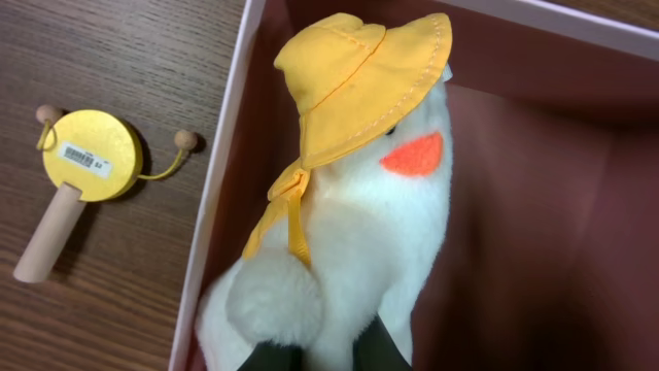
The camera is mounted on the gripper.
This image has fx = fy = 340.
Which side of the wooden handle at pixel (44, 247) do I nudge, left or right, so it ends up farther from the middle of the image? Right.
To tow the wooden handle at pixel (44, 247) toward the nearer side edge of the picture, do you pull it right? No.
